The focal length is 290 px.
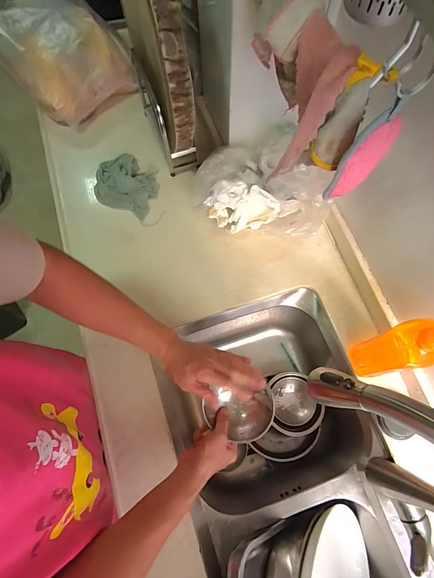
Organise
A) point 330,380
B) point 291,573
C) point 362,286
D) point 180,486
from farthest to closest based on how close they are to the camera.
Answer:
point 362,286 → point 291,573 → point 180,486 → point 330,380

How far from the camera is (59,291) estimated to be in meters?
0.42

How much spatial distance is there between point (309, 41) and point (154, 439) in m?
0.65

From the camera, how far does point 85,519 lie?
35.7 cm

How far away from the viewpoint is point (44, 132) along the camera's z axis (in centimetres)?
82.3

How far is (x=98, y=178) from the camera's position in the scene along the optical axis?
75.3 cm

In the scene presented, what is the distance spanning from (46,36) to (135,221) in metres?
0.47

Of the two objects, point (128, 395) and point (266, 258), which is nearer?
point (128, 395)

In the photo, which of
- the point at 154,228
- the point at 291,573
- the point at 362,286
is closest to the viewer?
the point at 291,573

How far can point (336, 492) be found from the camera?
53.1 centimetres

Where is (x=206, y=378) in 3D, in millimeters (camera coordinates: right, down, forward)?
(-16, 149, 471)

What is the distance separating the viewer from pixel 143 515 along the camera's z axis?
0.38 m

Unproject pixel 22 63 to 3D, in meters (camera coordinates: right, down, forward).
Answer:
(-0.457, -0.525, 0.775)

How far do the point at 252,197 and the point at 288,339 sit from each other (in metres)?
0.39

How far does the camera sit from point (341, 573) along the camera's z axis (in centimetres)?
58.1

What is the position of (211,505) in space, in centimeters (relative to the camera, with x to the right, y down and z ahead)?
(-1.0, 42.3, 53.8)

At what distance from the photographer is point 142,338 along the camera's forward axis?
0.48m

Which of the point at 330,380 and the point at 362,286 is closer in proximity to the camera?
the point at 330,380

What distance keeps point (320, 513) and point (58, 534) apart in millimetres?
471

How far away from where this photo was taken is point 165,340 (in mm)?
485

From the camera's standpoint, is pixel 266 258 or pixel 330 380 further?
pixel 266 258

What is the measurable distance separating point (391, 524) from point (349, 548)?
7.72 inches

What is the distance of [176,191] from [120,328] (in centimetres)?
40.2
